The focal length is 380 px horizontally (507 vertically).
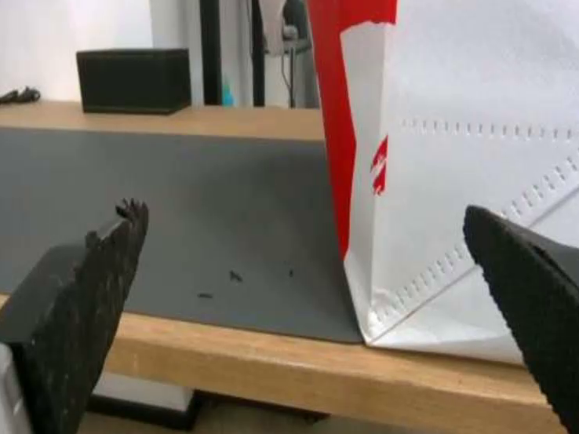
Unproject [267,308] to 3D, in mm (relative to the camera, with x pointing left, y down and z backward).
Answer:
(16, 48, -267)

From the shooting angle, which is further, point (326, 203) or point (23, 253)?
point (326, 203)

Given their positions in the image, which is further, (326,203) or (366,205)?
(326,203)

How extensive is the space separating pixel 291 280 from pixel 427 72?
0.15 m

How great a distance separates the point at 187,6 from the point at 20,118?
1.556 ft

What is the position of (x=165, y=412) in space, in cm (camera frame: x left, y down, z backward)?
(38.4, 45.6, -117.2)

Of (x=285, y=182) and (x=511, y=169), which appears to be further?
(x=285, y=182)

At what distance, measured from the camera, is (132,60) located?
0.76 metres

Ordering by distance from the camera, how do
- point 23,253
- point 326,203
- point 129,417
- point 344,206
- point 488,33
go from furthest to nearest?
point 129,417 → point 326,203 → point 23,253 → point 344,206 → point 488,33

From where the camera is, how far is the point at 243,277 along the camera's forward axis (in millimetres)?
299

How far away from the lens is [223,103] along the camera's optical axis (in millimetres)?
1165

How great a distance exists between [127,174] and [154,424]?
2.938 ft

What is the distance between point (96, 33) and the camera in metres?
0.89

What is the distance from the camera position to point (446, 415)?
223 mm

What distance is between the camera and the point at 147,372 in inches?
10.00

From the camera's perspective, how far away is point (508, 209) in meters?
0.22

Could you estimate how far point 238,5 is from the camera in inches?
55.19

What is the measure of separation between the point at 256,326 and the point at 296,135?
0.44 m

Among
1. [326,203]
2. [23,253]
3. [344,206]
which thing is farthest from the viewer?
[326,203]

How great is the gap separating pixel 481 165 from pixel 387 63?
0.225ft

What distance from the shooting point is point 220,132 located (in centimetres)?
66.9

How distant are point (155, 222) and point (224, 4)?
3.425ft

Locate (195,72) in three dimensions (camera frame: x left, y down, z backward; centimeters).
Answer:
(27.0, -31.2, -109.1)
